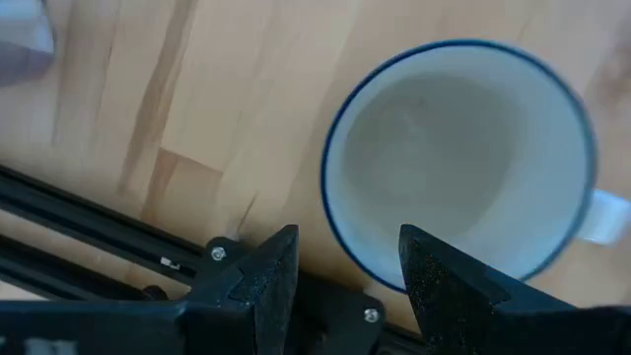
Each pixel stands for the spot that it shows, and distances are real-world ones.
dist point (88, 160) to point (66, 175) - 21 mm
camera range to point (176, 293) - 223 mm
depth of point (66, 175) - 222 mm
depth of point (370, 47) - 191 mm
camera depth of point (306, 259) - 223 mm
point (77, 234) camera depth - 212 mm
